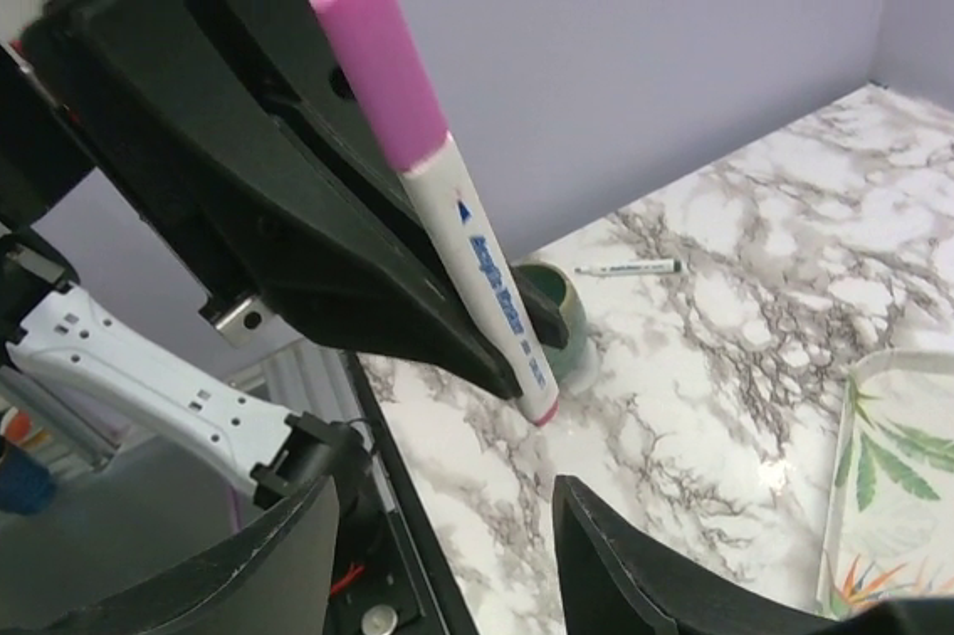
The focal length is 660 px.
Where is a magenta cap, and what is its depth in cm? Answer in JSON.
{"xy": [370, 37], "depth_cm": 9.9}
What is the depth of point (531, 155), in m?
0.72
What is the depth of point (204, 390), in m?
0.47
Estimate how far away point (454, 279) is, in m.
0.14
